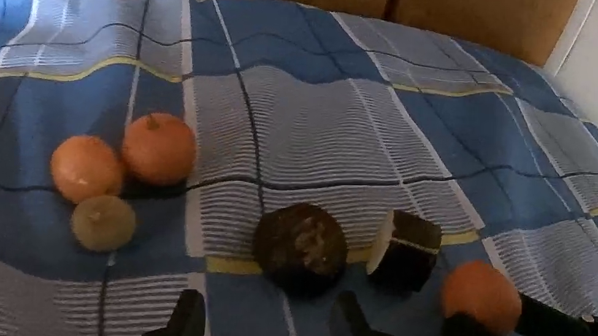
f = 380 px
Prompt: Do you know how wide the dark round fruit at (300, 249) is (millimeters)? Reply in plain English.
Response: Side to side, the width of the dark round fruit at (300, 249) is about 44 millimeters.

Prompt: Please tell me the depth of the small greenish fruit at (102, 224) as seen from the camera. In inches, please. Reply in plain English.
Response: The distance between the lens and the small greenish fruit at (102, 224) is 6.0 inches.

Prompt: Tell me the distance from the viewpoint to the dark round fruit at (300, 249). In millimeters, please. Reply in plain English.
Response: Seen from the camera, the dark round fruit at (300, 249) lies at a depth of 158 millimeters.

